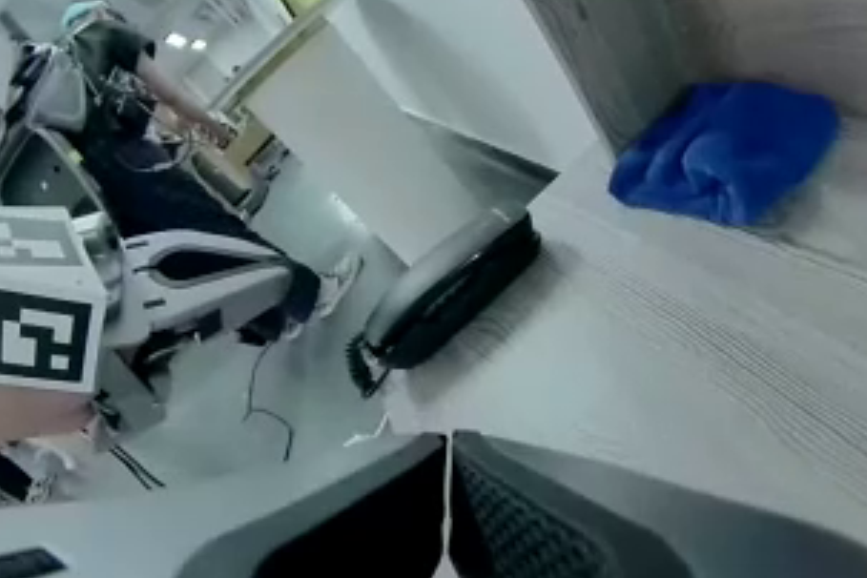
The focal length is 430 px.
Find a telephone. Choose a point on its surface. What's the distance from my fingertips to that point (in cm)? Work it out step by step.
Where the fingertips would meet: at (429, 432), depth ≈ 10.7 cm
Telephone: at (453, 284), depth ≈ 37.4 cm
Ahead = object depth − fingertip depth = 37.4 − 10.7 = 26.7 cm
Right of the fingertips ≈ 0.4 cm
Down from the fingertips ≈ -0.5 cm
Distance = √(ahead² + right² + down²) = √(26.7² + 0.4² + (-0.5)²) = 26.7 cm
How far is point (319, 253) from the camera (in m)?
1.944
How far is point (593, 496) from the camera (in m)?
0.075
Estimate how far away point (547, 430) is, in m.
0.277
